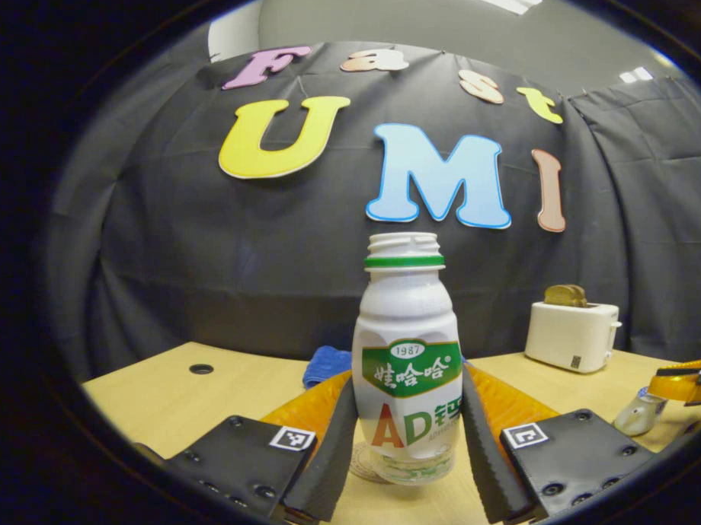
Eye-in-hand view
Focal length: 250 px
pixel <284, 279> compared to pixel <460, 405>, nearer: pixel <460, 405>
depth of pixel <401, 392> (cm): 8.3
estimated depth of pixel <276, 133> (cm): 46.6
estimated depth of pixel <364, 93> (cm): 46.3
3D dist pixel <546, 126> to pixel <401, 392> (cm): 87.3
lens-to-pixel <239, 254> distance (cm): 44.7
